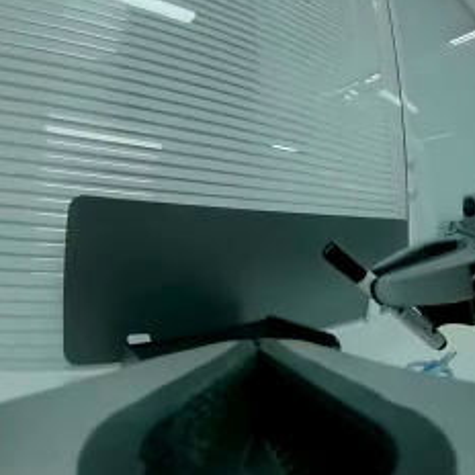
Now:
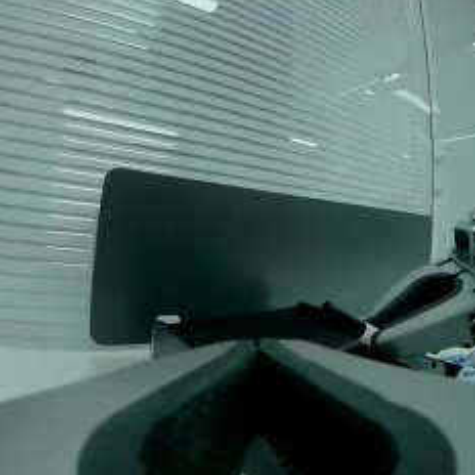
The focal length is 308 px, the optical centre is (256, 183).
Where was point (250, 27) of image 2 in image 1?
[223, 37]
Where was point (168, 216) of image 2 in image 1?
[146, 226]
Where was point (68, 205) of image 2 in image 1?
[52, 218]
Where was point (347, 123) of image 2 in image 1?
[322, 128]
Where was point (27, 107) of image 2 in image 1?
[7, 126]
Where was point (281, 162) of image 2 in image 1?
[263, 168]
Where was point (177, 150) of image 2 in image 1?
[158, 161]
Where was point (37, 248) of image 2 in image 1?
[22, 262]
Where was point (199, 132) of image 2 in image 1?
[175, 143]
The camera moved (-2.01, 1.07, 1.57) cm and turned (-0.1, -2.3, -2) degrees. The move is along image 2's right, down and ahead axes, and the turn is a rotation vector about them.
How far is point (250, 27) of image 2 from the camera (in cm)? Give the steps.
Same point in image 1: (223, 37)
Lens distortion: too large to triangulate
Estimated depth ≈ 55.7 cm
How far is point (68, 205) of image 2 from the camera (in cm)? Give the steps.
Same point in image 1: (52, 218)
Lens distortion: too large to triangulate
Estimated depth ≈ 37.5 cm
